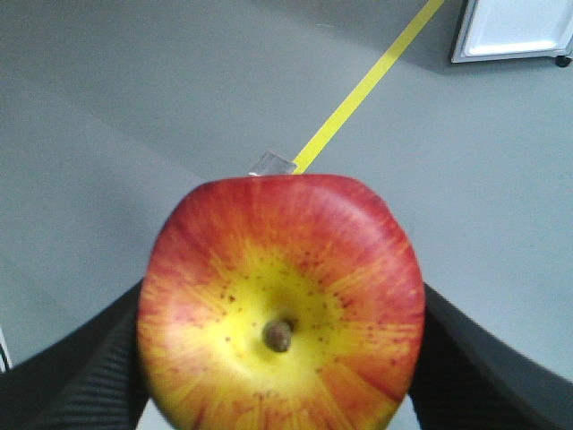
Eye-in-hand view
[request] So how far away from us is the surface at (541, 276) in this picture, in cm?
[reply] Relative to the camera, the surface at (541, 276) sits at a depth of 113.2 cm.
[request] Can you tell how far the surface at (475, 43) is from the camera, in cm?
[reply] In camera coordinates, the surface at (475, 43) has a depth of 142.3 cm.
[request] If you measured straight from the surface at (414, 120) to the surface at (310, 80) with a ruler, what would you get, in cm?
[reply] The actual distance between the surface at (414, 120) and the surface at (310, 80) is close to 40.3 cm.
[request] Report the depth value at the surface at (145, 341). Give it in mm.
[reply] The camera is separated from the surface at (145, 341) by 97 mm.
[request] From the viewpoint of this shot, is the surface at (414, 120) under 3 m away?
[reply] yes
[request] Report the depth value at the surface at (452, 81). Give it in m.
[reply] The distance from the camera to the surface at (452, 81) is 1.516 m.
